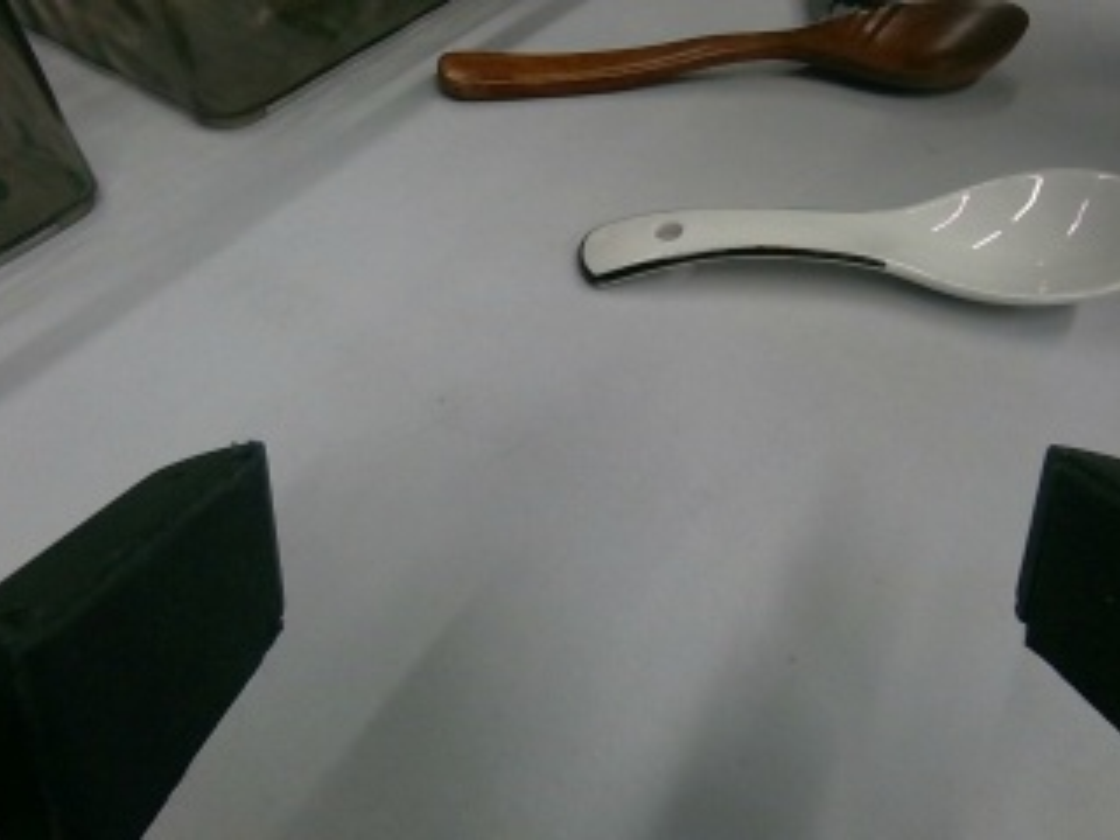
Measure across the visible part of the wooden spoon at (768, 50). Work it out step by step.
Real span: about 17.2 cm
Edge pixels: (442, 57), (1016, 45)
Apparent span = sqrt((1016 - 442)^2 + (57 - 45)^2) = 574 px
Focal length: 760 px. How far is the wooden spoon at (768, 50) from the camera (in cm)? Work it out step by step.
Depth = focal length * real span / apparent span = 760 * 17.2 / 574 = 22.8 cm
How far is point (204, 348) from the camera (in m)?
0.155
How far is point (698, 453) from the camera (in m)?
0.151
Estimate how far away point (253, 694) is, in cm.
11.7
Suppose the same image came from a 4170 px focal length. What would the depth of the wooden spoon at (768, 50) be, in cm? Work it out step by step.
Depth = focal length * real span / apparent span = 4170 * 17.2 / 574 = 125.0 cm
